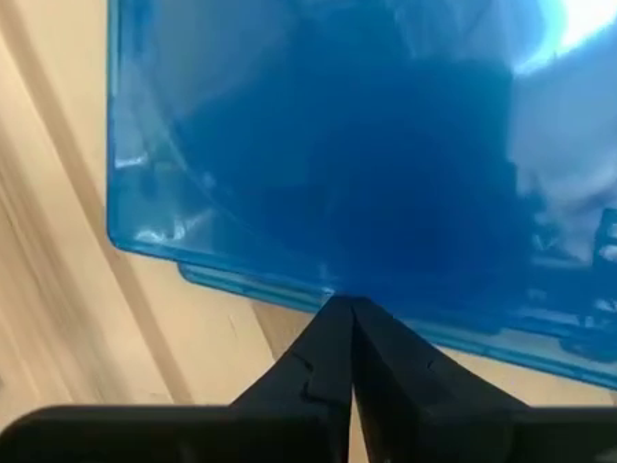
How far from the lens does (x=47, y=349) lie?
0.167m

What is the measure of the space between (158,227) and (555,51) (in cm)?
11.8

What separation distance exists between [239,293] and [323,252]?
32mm

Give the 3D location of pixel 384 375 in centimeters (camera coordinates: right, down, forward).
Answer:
(1.2, 2.3, 7.2)

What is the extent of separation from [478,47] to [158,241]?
0.105m

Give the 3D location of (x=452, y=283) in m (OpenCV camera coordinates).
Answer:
(0.039, 0.014, 0.122)

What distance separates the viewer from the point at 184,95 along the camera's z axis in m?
0.130

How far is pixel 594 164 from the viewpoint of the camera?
0.108 meters

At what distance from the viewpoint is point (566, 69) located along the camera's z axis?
0.349 ft

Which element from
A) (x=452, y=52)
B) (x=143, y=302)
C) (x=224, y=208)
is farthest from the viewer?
(x=143, y=302)

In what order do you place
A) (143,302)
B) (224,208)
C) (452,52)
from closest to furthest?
(452,52)
(224,208)
(143,302)

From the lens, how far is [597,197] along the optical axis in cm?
10.9

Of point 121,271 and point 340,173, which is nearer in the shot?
point 340,173

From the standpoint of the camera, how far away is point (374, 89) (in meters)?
0.118

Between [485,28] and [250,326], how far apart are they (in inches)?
4.22

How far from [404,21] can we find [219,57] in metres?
0.051

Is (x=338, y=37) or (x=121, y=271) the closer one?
(x=338, y=37)

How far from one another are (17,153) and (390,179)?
0.127 meters

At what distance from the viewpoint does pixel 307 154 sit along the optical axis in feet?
0.409

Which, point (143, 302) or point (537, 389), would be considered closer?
point (537, 389)

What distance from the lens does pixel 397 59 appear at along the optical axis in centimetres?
11.5

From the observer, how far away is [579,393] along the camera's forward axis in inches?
4.82

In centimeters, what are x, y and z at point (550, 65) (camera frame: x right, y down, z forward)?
(5.8, -4.0, 10.7)
